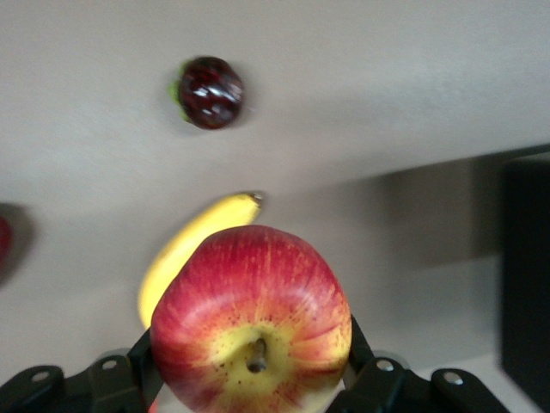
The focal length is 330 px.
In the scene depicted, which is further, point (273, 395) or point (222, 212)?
point (222, 212)

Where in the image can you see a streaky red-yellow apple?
[252,331]

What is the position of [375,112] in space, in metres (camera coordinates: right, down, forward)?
(0.099, -0.100, 0.339)

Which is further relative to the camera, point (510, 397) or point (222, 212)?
point (510, 397)

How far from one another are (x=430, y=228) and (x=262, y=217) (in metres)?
0.19

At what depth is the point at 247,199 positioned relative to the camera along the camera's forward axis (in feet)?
1.05

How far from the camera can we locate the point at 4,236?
0.30 m

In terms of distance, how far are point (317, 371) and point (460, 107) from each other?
0.34 meters

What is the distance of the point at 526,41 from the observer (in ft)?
1.11

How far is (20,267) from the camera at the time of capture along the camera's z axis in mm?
339

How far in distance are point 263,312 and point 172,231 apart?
0.26 metres

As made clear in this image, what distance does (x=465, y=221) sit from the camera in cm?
37.9

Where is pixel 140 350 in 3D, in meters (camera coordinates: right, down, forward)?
(-0.050, 0.051, 0.120)

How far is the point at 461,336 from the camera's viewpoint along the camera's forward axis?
0.42 metres

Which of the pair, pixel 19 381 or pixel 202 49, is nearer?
pixel 19 381

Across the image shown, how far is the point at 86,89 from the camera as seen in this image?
1.004ft

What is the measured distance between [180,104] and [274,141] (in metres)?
0.10

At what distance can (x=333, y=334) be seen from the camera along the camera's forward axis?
0.382 feet
